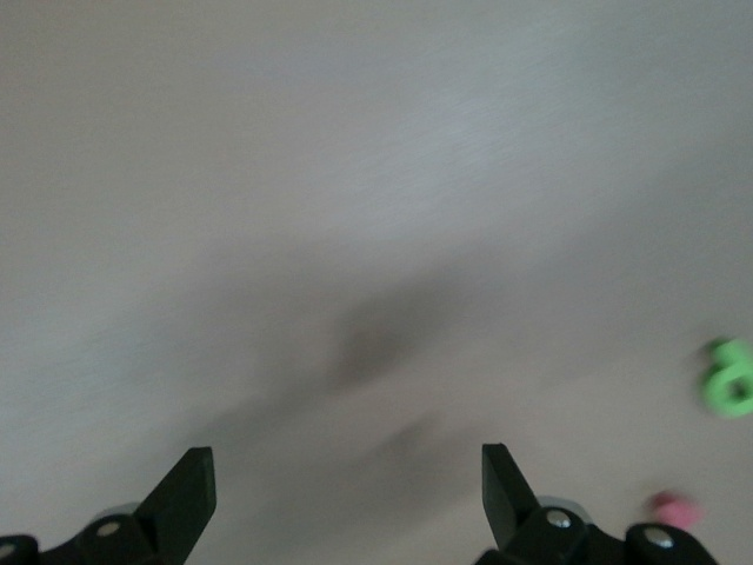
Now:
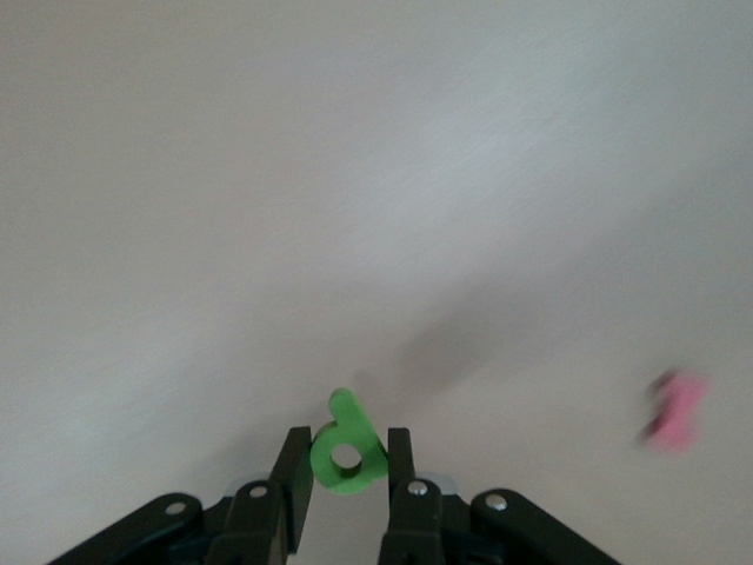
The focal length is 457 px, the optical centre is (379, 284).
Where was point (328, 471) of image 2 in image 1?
moved
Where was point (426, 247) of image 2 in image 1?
[49, 498]
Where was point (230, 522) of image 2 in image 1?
on the gripper
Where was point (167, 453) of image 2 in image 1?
out of view
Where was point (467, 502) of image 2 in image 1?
on the gripper
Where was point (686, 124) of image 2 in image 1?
[353, 428]
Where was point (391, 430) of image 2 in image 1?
on the gripper
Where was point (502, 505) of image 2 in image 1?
on the gripper
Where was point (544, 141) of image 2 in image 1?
[201, 413]
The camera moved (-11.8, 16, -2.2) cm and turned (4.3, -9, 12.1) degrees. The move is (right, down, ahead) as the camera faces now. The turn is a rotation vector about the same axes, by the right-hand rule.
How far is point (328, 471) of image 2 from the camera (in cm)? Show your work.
In image 1: it moved, so can't triangulate
Depth ≈ 14.6 cm
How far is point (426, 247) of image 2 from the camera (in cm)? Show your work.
In image 1: (49, 498)
Lens distortion: small
Corrected for the turn = (49, 498) rotated by (-4.3, 9, -12.1) degrees = (188, 576)
Disparity in y = 576 - 247 = 329 px
Pixels from centre = 576 - 284 = 292 px
Depth = (focal length · move down - pixels from centre · move ahead) / disparity = (457 · 16 - 292 · (-2.2)) / 329 = (7312 - (-642.4)) / 329 = 7954.4 / 329 = 24.2 cm
